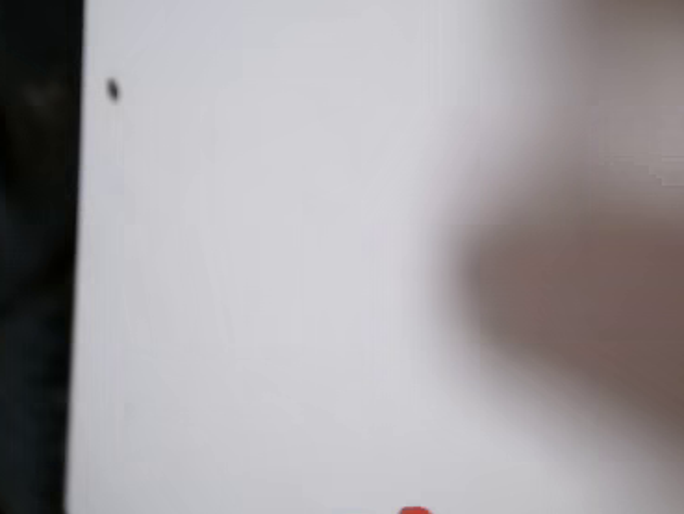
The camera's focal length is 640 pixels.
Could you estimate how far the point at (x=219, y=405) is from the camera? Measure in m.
0.24 m
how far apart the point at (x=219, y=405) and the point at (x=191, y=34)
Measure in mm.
133 mm
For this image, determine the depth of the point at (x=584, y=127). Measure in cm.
13 cm
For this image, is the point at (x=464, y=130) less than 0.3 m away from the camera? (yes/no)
yes
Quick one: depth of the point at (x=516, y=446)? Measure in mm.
169 mm
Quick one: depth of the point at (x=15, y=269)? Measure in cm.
38 cm
